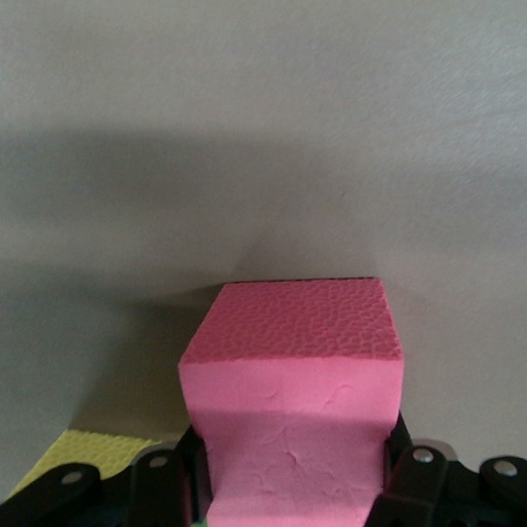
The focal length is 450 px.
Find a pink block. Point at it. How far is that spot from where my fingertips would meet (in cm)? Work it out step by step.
Where the fingertips would meet: at (301, 414), depth ~ 16.4 cm
Pink block: at (290, 366), depth ~ 11.8 cm
Ahead = object depth - fingertip depth = 11.8 - 16.4 = -4.6 cm
Right of the fingertips ~ 0.0 cm
Down from the fingertips ~ -3.0 cm
Straight-line distance = sqrt(ahead**2 + right**2 + down**2) = sqrt((-4.6)**2 + 0.0**2 + (-3.0)**2) = 5.5 cm
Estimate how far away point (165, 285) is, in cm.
17.2
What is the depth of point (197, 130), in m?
0.160
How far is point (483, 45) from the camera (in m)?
0.153
